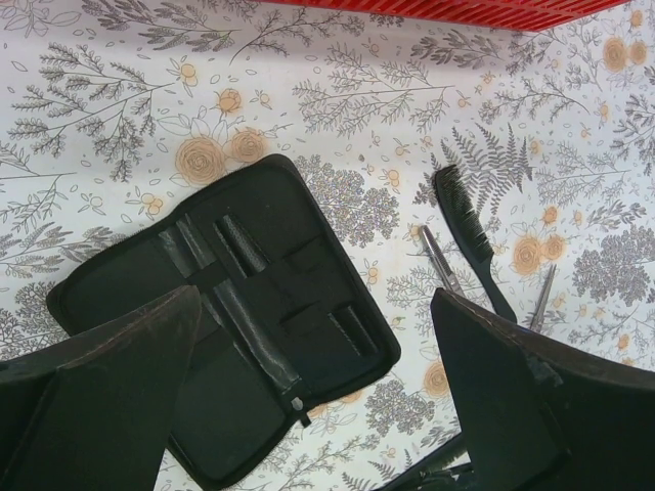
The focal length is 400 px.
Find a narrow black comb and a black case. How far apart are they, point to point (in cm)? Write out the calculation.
Narrow black comb: at (455, 205), depth ≈ 41.3 cm
Black case: at (294, 332), depth ≈ 35.0 cm
Offset in the image plane ≈ 20.1 cm
Depth offset = 41.3 − 35.0 = 6.3 cm
Distance = √(offset in the image plane² + depth offset²) = √(20.1² + 6.3²) = 21.1 cm
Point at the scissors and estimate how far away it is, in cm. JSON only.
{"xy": [537, 321], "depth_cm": 46.9}
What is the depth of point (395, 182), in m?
0.389
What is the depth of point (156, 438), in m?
0.112
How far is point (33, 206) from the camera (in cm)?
29.1
